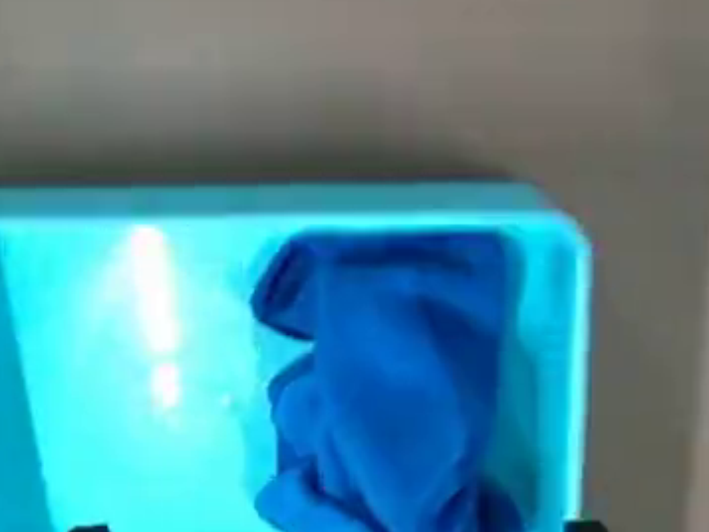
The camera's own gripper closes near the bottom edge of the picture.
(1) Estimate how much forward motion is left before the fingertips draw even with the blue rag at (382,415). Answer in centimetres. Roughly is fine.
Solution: Approx. 15 centimetres.
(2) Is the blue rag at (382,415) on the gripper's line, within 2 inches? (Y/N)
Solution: Y
